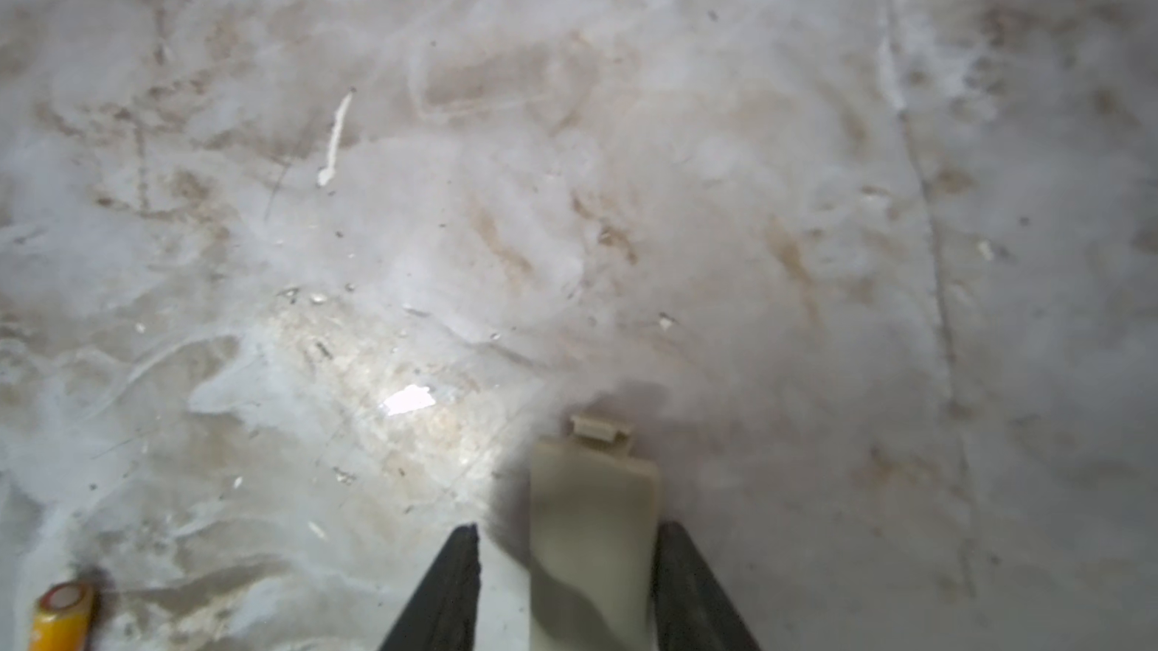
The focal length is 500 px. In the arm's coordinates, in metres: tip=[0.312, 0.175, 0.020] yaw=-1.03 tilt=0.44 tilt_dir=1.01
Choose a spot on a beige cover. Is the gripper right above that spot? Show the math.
Beige cover: pixel (591, 559)
Spot straight below the gripper: (561, 552)
Gap right in the image ≈ 0.005 m
Gap up in the image ≈ -0.001 m
Image right, in the arm's axes = (cos(yaw), sin(yaw)) = (cos(-1.03), sin(-1.03)) = (0.515, -0.857)
Image up, in the arm's axes = (-sin(yaw), cos(yaw)) = (0.857, 0.515)
Move = gap right × image right + gap up × image up = 0.005 × (0.515, -0.857) + (-0.001) × (0.857, 0.515) = (0.002, -0.005) m
Goal = tip + move = (0.312, 0.175) + (0.002, -0.005) = (0.314, 0.170) m
Length of the move = √(0.002² + (-0.005)²) = 0.005 m
Lined up (within 0.02 m)? 0.005 < 0.02, so yes
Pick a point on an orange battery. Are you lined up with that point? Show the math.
Orange battery: pixel (54, 649)
Spot straight below the gripper: (561, 552)
Gap right in the image ≈ -0.124 m
Gap up in the image ≈ -0.036 m
Image right, in the arm's axes = (cos(yaw), sin(yaw)) = (cos(-1.03), sin(-1.03)) = (0.515, -0.857)
Image up, in the arm's axes = (-sin(yaw), cos(yaw)) = (0.857, 0.515)
Move = gap right × image right + gap up × image up = -0.124 × (0.515, -0.857) + (-0.036) × (0.857, 0.515) = (-0.095, 0.088) m
Goal = tip + move = (0.312, 0.175) + (-0.095, 0.088) = (0.217, 0.263) m
Length of the move = √((-0.095)² + 0.088²) = 0.129 m
Lined up (within 0.02 m)? 0.129 ≥ 0.02, so no
